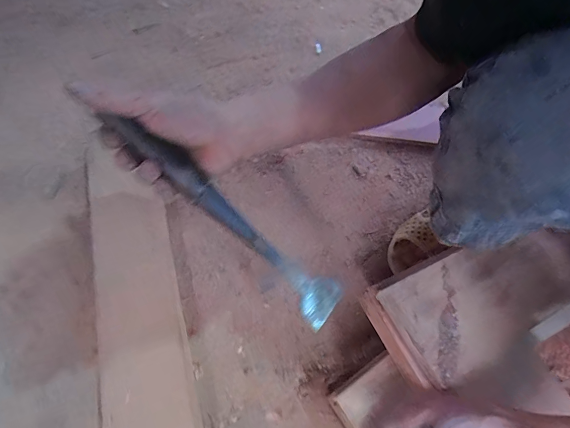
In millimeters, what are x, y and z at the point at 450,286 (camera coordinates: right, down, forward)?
(186, 82, 382)

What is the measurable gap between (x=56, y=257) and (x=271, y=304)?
0.35 meters

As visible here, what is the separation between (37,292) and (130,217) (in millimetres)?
173

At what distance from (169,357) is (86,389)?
11.1 cm

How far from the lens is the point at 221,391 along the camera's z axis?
1.454 feet

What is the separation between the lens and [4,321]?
489mm

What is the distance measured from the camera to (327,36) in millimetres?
818

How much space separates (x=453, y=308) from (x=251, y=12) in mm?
810

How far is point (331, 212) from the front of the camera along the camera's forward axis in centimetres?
58.3

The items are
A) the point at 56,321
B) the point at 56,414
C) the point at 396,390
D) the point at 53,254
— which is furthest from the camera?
the point at 53,254

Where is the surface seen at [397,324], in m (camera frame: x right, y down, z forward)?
(0.120, 0.118, 0.363)

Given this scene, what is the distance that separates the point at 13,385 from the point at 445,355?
53.4 cm

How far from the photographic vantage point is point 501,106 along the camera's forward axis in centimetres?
19.5

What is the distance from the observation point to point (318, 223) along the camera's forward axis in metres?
0.57

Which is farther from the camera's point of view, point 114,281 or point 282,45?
point 282,45

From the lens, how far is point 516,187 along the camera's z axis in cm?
19.3

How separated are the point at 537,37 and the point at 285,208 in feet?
1.41

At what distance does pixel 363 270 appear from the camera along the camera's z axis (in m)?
0.53

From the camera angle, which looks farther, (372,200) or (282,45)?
(282,45)

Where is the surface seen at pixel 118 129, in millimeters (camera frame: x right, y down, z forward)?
(-148, -76, 303)

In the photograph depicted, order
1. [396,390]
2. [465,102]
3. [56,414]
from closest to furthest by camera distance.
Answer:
[465,102] → [396,390] → [56,414]

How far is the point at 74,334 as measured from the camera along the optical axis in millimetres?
480

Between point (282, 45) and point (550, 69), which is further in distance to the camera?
point (282, 45)
